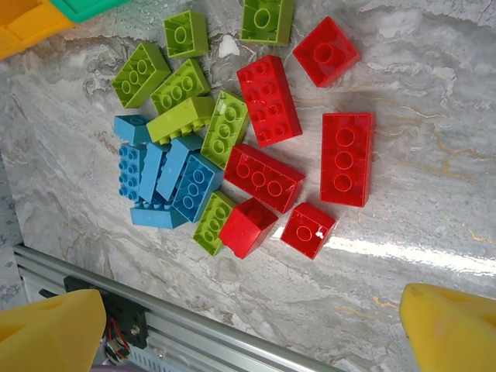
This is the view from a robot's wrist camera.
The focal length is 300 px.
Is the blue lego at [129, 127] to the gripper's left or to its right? left
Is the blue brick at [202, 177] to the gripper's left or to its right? left
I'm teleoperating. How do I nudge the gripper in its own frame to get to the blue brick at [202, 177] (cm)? left 4.5 cm, then down 4.5 cm, then forward 19.8 cm
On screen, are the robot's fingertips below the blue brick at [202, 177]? yes
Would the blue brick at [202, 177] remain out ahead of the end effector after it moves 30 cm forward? no
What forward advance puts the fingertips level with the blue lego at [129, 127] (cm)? 23.2 cm
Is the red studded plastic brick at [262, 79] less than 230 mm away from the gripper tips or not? yes
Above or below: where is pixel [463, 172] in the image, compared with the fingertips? above
